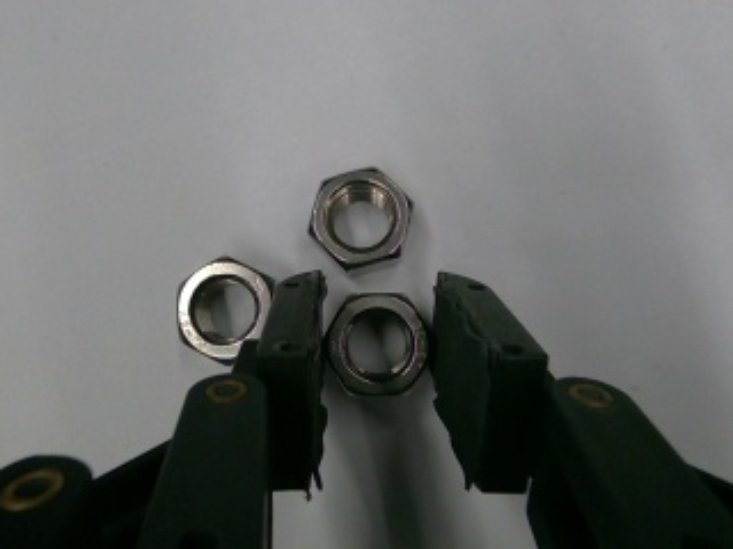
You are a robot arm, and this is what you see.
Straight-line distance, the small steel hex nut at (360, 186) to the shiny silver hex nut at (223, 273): 35 mm.
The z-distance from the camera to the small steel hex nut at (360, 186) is 109 mm.
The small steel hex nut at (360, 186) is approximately 22 mm in width.
